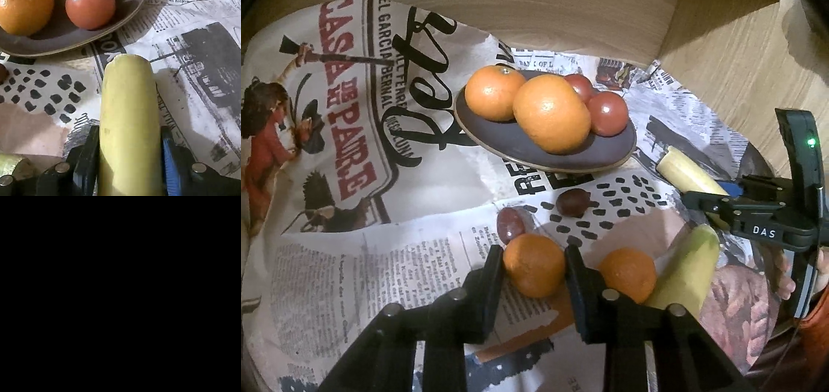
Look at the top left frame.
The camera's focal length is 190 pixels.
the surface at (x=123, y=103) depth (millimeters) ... 106
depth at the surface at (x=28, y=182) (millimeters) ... 75
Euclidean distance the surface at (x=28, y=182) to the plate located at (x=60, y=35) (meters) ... 0.150
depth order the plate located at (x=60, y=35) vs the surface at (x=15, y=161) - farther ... plate located at (x=60, y=35)
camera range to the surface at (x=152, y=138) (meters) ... 0.098
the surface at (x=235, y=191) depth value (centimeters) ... 6.3
